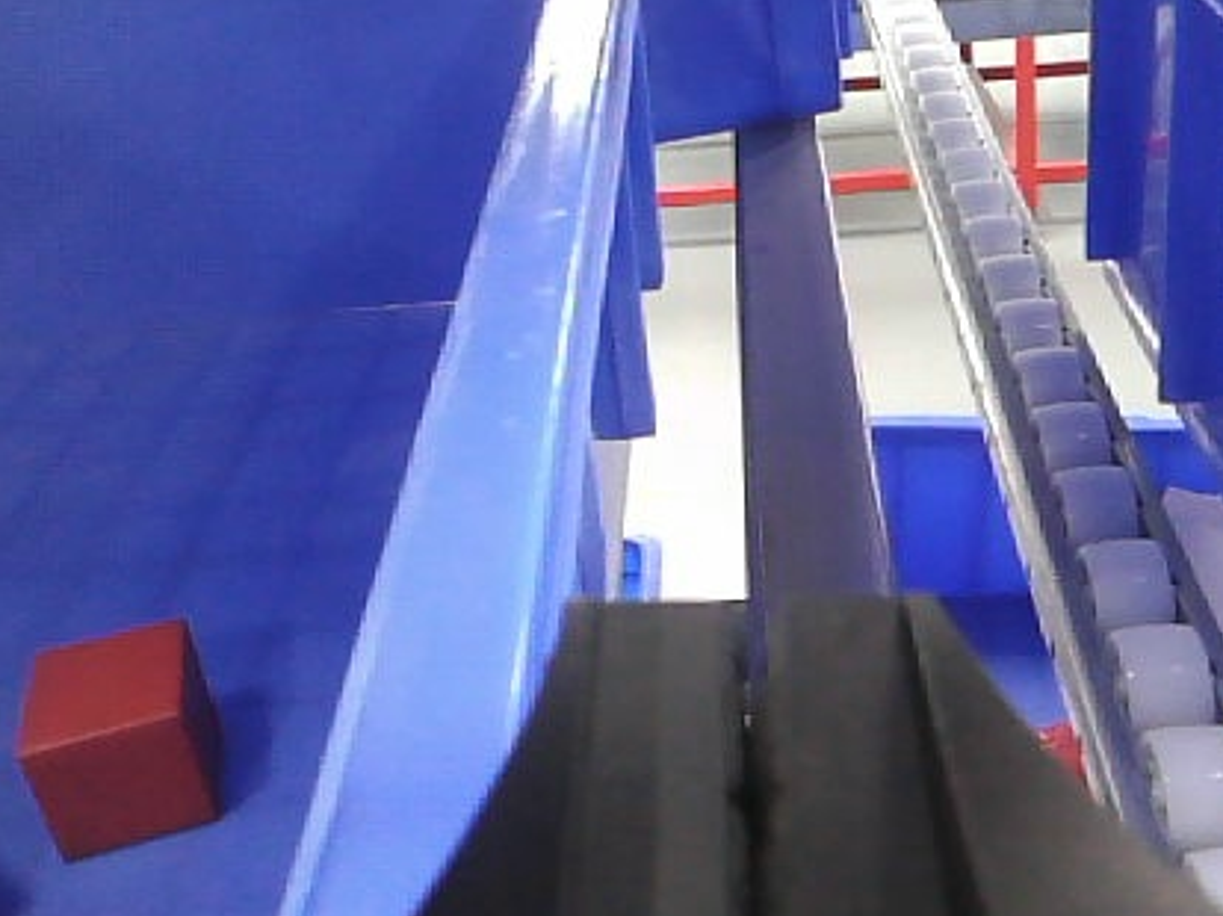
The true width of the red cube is 0.04 m.
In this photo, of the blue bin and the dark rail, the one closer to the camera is the blue bin.
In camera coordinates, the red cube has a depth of 0.32 m.
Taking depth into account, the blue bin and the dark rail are 0.33 m apart.
